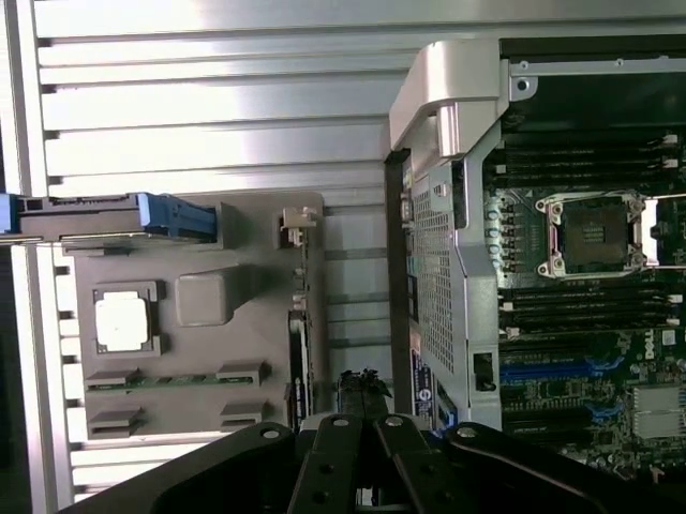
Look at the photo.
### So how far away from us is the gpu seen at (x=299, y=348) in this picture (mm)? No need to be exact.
299 mm from the camera.

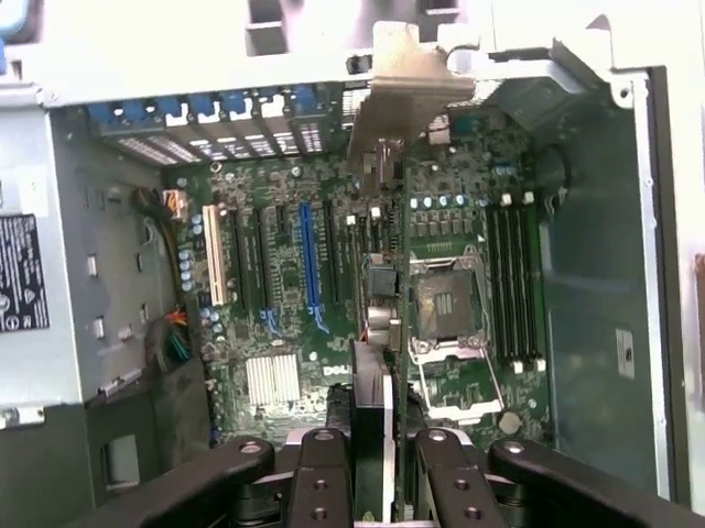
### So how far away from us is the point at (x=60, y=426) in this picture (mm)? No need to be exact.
237 mm from the camera.

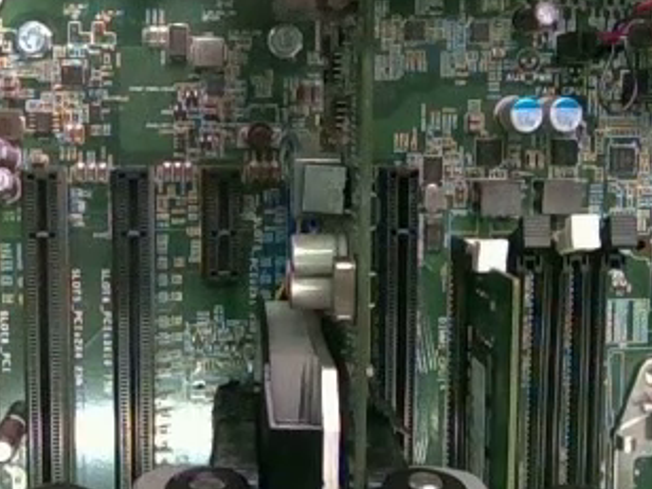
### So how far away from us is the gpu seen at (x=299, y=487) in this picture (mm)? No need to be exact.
116 mm from the camera.

